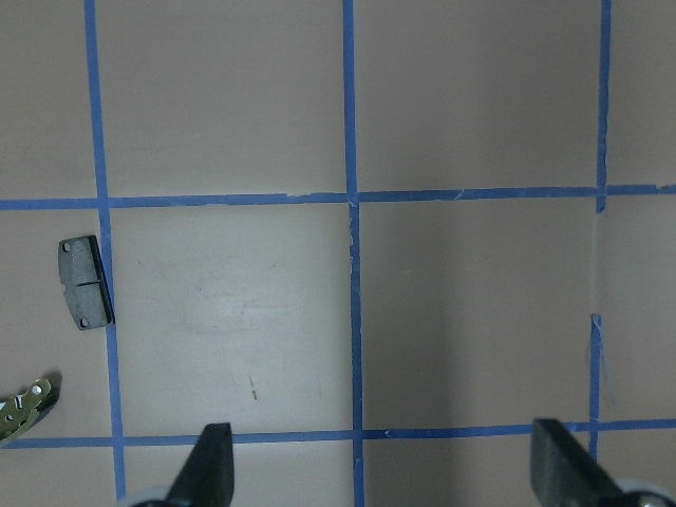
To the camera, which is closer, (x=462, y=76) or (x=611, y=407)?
(x=462, y=76)

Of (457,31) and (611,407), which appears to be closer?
(457,31)

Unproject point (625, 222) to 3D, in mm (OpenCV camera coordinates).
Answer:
(280, -33, 481)

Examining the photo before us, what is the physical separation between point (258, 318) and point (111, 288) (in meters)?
0.145

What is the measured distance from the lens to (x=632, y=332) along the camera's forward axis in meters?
0.492

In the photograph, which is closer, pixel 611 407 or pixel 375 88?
pixel 375 88

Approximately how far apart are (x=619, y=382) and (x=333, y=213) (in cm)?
33.7

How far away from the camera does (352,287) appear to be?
0.482 meters

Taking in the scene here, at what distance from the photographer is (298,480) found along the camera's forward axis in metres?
0.500

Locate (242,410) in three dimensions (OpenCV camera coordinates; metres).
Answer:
(-0.099, 0.156, 0.492)

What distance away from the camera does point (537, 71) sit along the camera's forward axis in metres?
0.466

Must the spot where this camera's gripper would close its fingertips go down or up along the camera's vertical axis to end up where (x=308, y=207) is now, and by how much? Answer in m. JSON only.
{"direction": "up", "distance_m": 0.104}

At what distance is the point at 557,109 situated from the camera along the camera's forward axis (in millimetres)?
469

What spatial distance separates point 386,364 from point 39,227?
363mm

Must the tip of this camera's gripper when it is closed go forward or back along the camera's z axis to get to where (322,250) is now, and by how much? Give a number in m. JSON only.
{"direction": "forward", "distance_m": 0.318}

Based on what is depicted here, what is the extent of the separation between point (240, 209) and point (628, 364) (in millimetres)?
419

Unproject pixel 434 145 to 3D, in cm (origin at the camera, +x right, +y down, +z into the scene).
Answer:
(9.0, -10.6, 47.1)

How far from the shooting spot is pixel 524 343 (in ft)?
1.610

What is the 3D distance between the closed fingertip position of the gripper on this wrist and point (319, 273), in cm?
32.4

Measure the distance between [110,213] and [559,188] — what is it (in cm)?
43.5

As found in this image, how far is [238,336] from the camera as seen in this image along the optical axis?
0.485 metres

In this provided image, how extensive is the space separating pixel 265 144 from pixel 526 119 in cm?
25.1

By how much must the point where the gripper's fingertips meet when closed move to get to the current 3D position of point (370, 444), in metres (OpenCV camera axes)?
(0.017, 0.134, 0.337)

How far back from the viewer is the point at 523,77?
1.529ft

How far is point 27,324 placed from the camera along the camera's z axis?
48.0cm
